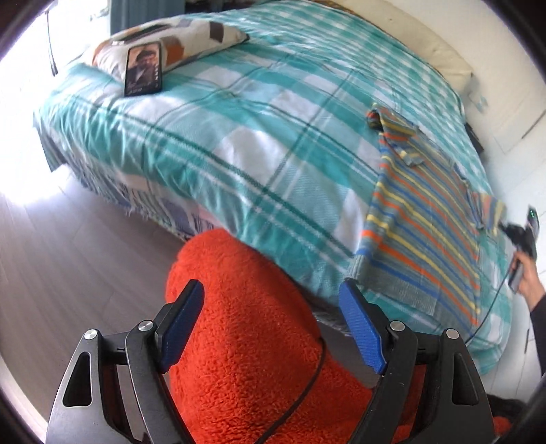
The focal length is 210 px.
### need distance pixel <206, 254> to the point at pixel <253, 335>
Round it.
5 inches

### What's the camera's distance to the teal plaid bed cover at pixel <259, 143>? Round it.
10 inches

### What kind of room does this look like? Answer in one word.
Bedroom

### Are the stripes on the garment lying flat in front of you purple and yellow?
No, they're orange and dark blue-grey.

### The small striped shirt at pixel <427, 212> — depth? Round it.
12 inches

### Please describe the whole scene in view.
A striped garment is laid out on a bed with a teal, plaid-like cover, and a patterned pillow with a dark phone-like object against it is at the far end. Bright red fuzzy fabric fills the lower middle, between the dark fingers of your gripper. A grey floor shows on the left.

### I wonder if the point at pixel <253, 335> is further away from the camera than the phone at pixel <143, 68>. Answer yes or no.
no

